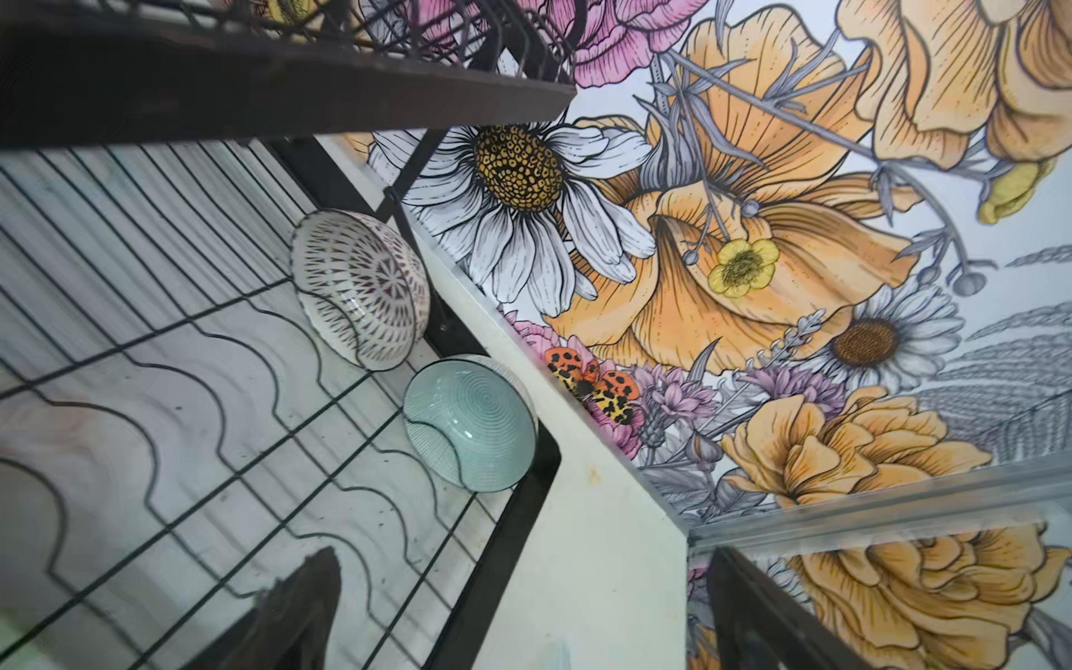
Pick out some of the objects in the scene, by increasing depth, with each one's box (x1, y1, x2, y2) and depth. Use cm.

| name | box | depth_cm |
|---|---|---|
| black wire dish rack | [0, 0, 573, 670] | 20.9 |
| white patterned bowl | [291, 210, 430, 370] | 31.6 |
| teal bowl | [403, 357, 536, 492] | 31.7 |

